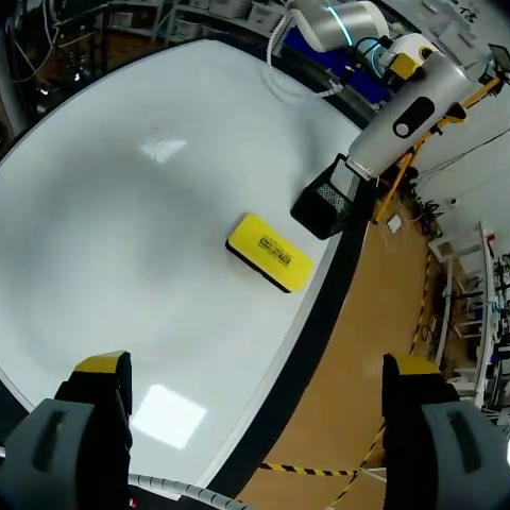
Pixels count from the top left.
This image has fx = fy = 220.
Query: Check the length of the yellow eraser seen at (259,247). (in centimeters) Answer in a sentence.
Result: The longest side of the yellow eraser seen at (259,247) is approximately 11.2 centimetres.
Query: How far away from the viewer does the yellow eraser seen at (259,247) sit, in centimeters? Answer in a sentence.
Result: The distance between the lens and the yellow eraser seen at (259,247) is 27.0 centimetres.
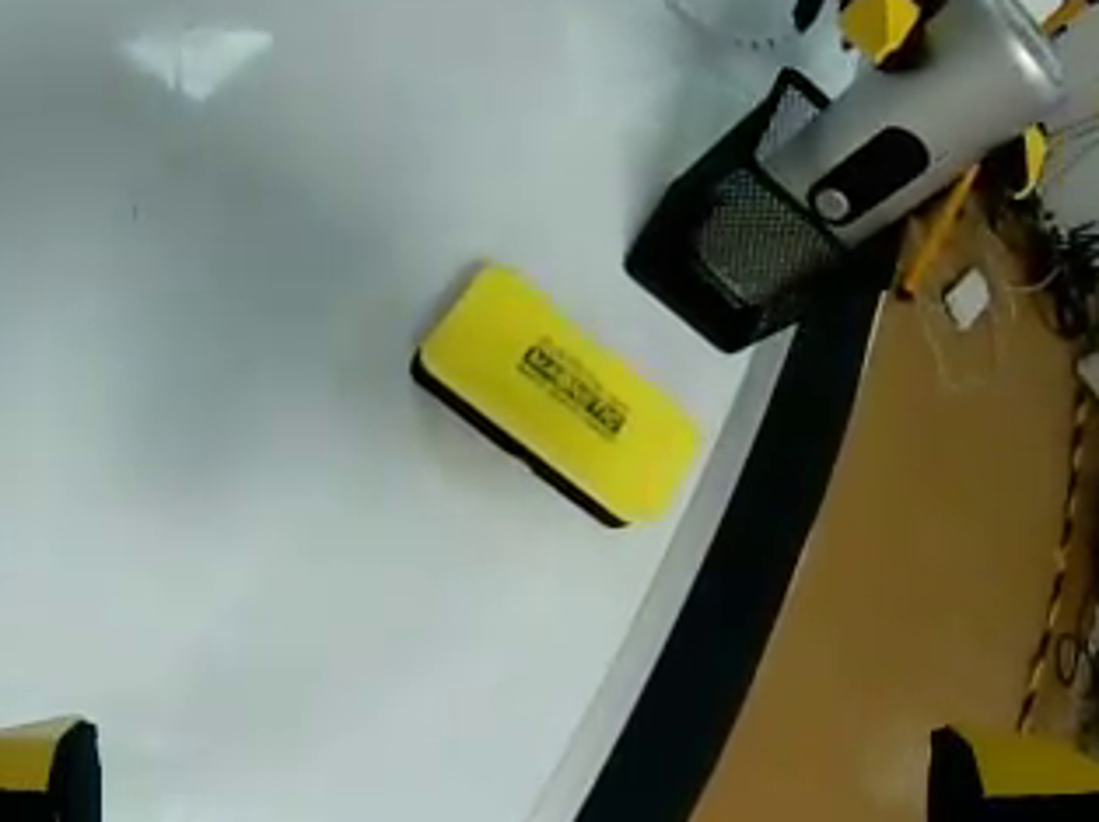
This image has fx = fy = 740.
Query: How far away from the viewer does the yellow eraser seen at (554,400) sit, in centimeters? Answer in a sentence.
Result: The distance between the lens and the yellow eraser seen at (554,400) is 27.1 centimetres.
